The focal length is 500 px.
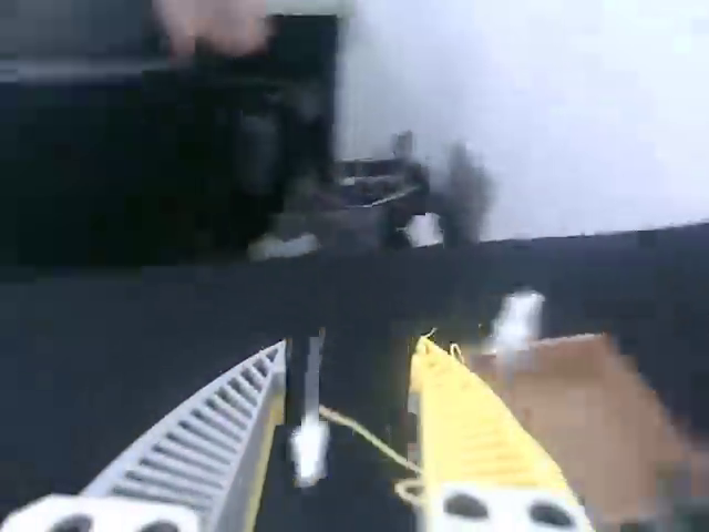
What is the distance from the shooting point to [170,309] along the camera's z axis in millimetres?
509

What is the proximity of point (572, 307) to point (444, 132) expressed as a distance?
1037mm

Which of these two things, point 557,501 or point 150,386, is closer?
point 557,501

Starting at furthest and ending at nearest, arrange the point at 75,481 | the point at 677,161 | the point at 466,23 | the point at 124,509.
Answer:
the point at 466,23 > the point at 677,161 > the point at 75,481 > the point at 124,509

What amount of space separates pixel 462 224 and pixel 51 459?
127.9cm

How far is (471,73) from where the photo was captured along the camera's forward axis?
1.330 meters

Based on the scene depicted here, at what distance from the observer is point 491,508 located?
7.2cm

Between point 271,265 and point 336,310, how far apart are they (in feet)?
0.321

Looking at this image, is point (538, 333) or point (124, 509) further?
point (538, 333)

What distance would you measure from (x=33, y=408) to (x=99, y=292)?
0.135 metres

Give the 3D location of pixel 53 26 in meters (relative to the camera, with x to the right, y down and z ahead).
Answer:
(-0.468, -0.378, 0.818)

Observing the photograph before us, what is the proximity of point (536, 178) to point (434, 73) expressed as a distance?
0.533 m

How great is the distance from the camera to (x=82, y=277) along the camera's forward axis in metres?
0.533

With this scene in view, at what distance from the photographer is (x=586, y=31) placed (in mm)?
942

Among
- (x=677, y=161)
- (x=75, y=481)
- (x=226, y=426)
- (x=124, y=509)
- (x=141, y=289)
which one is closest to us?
(x=124, y=509)

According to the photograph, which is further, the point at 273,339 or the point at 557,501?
the point at 273,339

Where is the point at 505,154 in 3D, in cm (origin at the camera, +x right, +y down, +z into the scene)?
(40.3, -25.6, 124.0)

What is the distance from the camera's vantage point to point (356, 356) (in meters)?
0.482

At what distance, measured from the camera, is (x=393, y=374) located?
46.9 cm

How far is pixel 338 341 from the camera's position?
49.4 centimetres

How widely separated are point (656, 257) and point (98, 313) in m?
0.652

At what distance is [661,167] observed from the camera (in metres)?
0.827

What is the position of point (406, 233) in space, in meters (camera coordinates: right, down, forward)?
(0.196, -0.079, 1.537)
